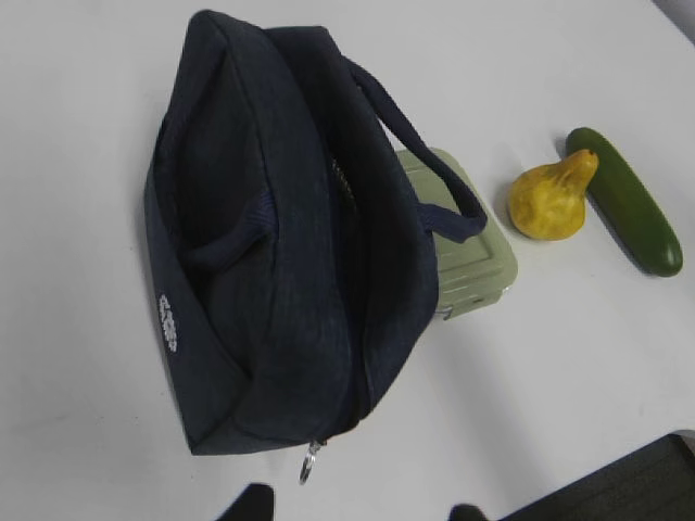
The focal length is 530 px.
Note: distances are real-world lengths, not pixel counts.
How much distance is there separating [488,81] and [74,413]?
1.715ft

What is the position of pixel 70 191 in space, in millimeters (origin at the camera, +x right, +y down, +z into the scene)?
(-222, -41, 432)

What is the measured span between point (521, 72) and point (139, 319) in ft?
1.670

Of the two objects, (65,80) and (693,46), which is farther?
(693,46)

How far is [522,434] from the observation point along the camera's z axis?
1.346 feet

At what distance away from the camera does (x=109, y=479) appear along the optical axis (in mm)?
331

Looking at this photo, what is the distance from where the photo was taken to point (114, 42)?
531mm

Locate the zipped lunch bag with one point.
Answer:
(273,240)

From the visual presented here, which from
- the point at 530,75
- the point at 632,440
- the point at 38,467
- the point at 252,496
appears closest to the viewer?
the point at 252,496

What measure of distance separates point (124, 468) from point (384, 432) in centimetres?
17.3

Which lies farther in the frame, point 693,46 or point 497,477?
point 693,46

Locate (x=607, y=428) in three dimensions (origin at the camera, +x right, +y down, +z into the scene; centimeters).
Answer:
(20.7, 14.8, 43.0)

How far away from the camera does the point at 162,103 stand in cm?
50.0

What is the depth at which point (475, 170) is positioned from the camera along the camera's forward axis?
0.536 m

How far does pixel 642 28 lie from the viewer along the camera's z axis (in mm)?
756

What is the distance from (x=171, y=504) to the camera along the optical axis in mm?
331

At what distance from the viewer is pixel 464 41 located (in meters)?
0.648

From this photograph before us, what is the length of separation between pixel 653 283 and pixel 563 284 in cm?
10.0
